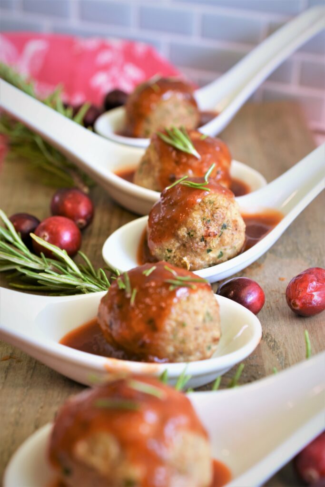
- point-to-point distance the glazed meatball at (161, 315)–the red cranberry at (58, 235): 8.7 cm
- gripper opening for the red cranberry at (58, 235): 1.7 cm
- farther item, the glazed meatball at (161, 315) vs the red cranberry at (58, 235): the red cranberry
- the glazed meatball at (161, 315) physical width: 3.6 cm
